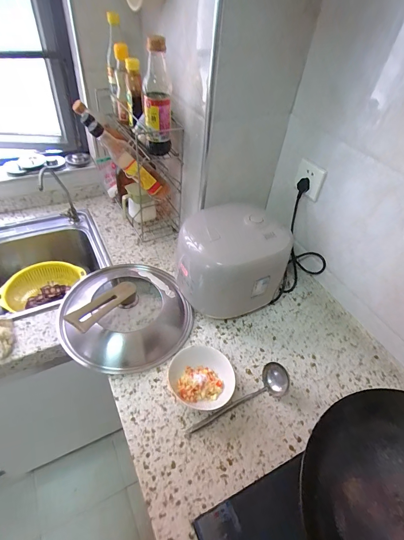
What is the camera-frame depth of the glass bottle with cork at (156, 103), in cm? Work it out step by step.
Edges: (156, 35), (156, 155)
Actual span across the view ≈ 27.8 cm
Apparent span = 155 - 35 = 120 px
Focal length ≈ 300 px
Depth = focal length · actual span / apparent span = 300 · 27.8 / 120 = 69.5 cm
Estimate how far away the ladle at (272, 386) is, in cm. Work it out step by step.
Edges: (189, 436), (278, 362)
Actual span across the view ≈ 23.1 cm
Apparent span = √((278 - 189)² + (436 - 362)²) = 116 px
Depth = focal length · actual span / apparent span = 300 · 23.1 / 116 = 59.7 cm
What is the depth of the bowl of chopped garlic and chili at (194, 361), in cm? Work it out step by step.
Edges: (167, 378), (235, 378)
Actual span across the view ≈ 14.3 cm
Apparent span = 235 - 167 = 68 px
Depth = focal length · actual span / apparent span = 300 · 14.3 / 68 = 63.1 cm
